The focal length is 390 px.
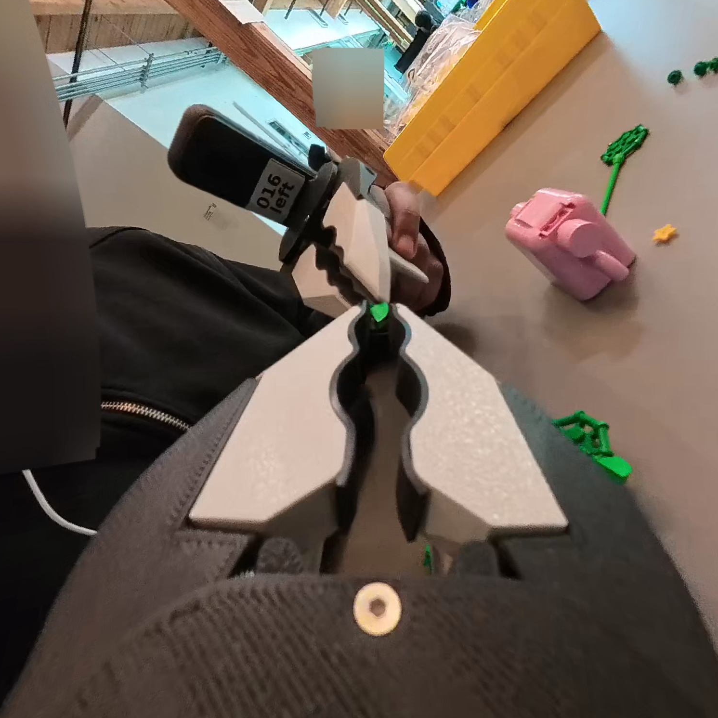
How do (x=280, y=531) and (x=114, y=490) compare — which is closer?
(x=280, y=531)

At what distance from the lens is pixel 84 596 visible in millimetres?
58

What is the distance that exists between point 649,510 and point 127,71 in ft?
16.381

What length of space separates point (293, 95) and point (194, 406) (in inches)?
76.55

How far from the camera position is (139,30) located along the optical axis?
402.8 centimetres

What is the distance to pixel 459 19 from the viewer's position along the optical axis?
58.0 centimetres

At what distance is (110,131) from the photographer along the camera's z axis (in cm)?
365.3

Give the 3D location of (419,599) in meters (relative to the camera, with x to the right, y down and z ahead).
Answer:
(0.008, 0.031, 0.052)

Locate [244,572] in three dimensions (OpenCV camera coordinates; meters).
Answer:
(-0.017, 0.032, 0.062)

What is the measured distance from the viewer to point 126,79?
367.9cm

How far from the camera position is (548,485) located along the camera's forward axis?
6.9 cm

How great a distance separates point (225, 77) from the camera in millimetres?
4909

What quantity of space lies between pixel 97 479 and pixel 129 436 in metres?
0.028

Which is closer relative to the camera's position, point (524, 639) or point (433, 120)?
point (524, 639)

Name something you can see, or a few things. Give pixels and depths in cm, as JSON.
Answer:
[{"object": "yellow bin", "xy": [493, 88], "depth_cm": 45.9}, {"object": "pink block build", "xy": [573, 243], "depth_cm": 16.9}]

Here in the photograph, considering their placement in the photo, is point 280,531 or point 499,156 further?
point 499,156

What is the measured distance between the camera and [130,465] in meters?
0.238

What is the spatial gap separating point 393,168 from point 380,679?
59.4 cm
